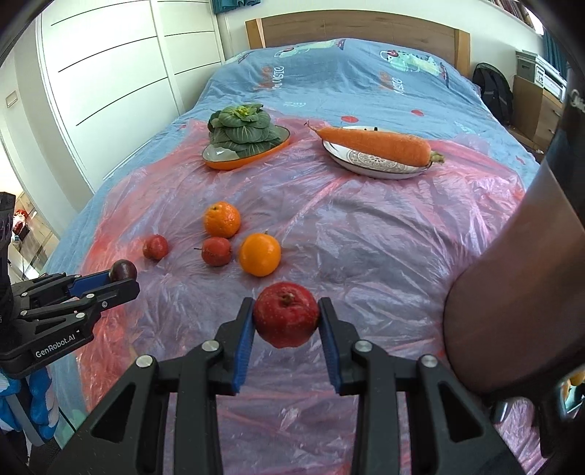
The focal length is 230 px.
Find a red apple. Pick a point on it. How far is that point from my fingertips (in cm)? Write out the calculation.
Where the fingertips would meet: at (287, 307), depth ≈ 12.9 cm
Red apple: at (285, 314), depth ≈ 9.6 cm
Forward = object depth - fingertip depth = 9.6 - 12.9 = -3.3 cm
Right of the fingertips ≈ -0.1 cm
Down from the fingertips ≈ -0.6 cm
Distance = sqrt(forward^2 + right^2 + down^2) = sqrt((-3.3)^2 + (-0.1)^2 + (-0.6)^2) = 3.4 cm
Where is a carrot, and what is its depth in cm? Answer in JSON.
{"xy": [411, 151], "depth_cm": 27.4}
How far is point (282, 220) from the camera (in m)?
0.252
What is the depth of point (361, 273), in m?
0.193
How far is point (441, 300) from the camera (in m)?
0.169
